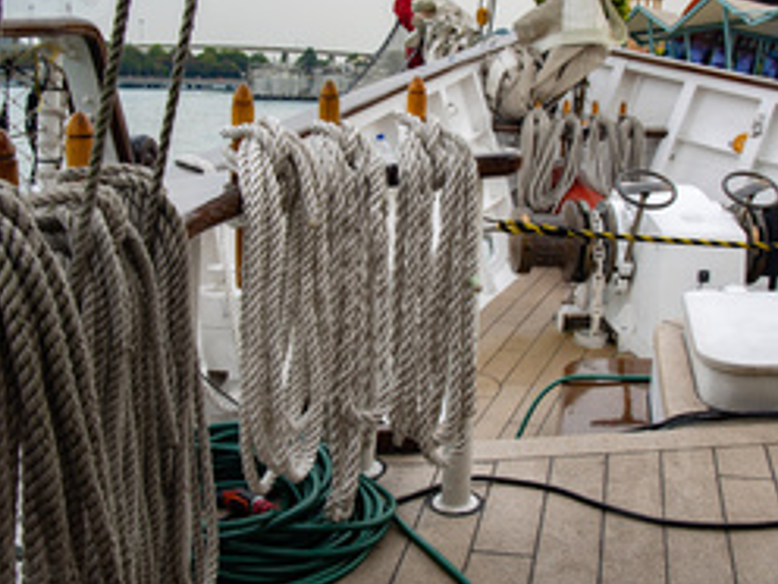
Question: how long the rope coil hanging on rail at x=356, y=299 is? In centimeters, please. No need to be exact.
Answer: about 87 cm

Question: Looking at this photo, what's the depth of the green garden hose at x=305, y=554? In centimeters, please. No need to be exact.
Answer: about 264 cm

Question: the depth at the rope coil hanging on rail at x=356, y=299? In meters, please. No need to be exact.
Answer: about 2.54 m

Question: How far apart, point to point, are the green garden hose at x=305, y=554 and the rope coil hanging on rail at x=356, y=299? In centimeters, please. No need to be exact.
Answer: about 63 cm

